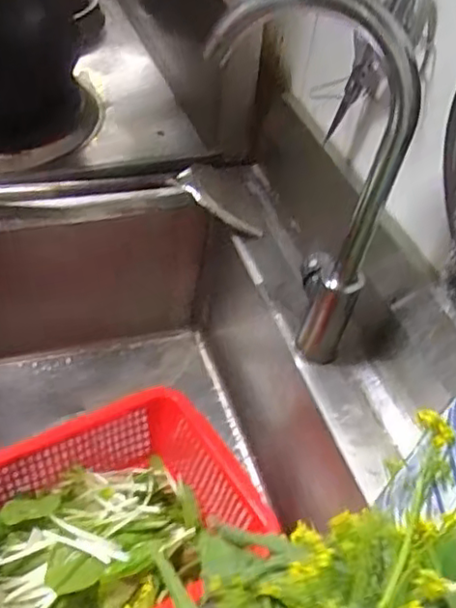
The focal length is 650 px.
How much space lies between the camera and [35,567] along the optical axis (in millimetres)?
685

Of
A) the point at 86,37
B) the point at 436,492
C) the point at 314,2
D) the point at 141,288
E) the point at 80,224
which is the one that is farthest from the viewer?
the point at 86,37

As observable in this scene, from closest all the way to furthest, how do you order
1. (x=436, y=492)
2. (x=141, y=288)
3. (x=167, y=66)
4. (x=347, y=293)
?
1. (x=436, y=492)
2. (x=347, y=293)
3. (x=141, y=288)
4. (x=167, y=66)

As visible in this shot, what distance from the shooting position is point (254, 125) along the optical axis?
889 millimetres

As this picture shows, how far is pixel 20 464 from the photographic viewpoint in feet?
2.417

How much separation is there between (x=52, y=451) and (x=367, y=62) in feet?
1.804

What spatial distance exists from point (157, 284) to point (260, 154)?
241mm

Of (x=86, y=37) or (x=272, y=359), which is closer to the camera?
(x=272, y=359)

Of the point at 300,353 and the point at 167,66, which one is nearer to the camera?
the point at 300,353

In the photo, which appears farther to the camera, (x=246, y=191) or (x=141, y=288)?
(x=141, y=288)

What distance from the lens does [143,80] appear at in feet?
4.197

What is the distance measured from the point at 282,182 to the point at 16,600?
705 millimetres

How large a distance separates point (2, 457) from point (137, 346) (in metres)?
0.320

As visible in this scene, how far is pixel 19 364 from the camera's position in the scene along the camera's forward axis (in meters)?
0.940

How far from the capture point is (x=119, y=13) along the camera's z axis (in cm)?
128.4

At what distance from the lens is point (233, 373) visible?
108.0cm

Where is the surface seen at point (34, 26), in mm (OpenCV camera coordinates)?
(-348, -497, 1162)

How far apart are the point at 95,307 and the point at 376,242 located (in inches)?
17.93

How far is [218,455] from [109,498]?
0.137 meters

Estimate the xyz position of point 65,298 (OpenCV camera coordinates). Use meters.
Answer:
(-0.246, -0.008, 0.966)

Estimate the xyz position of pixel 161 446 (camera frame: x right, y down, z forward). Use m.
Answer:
(-0.088, 0.189, 0.846)

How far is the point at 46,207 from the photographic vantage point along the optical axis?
0.816m

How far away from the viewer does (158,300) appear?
999mm
